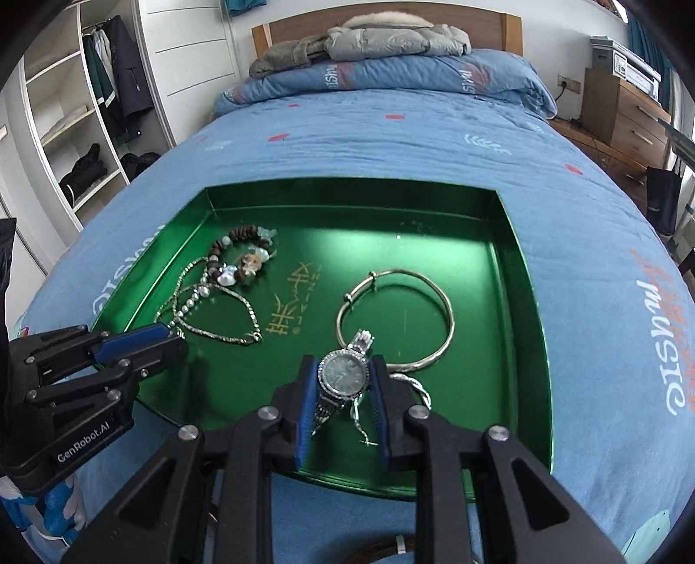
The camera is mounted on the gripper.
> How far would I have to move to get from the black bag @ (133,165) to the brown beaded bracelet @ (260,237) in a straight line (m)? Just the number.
1.46
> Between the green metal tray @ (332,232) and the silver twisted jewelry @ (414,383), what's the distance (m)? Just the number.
0.14
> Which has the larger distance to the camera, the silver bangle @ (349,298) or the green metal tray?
green metal tray
